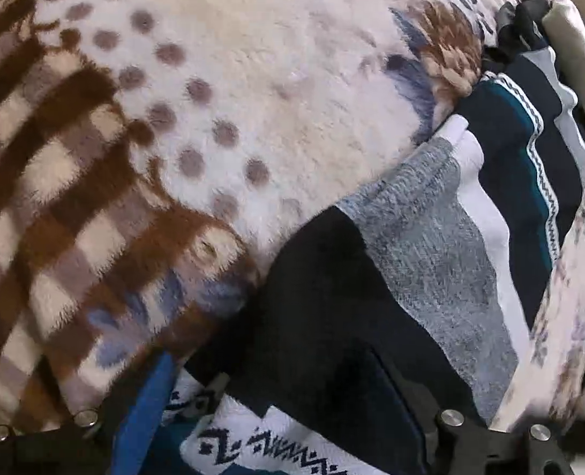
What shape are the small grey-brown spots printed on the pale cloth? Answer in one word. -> round
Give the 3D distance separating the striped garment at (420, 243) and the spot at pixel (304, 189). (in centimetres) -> 6.2 centimetres.
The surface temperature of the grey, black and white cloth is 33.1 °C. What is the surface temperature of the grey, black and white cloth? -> Its surface temperature is 33.1 °C.
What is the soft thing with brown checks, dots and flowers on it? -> a patterned blanket or bedding
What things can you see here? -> patterned bedding, dark striped clothing, gripper parts
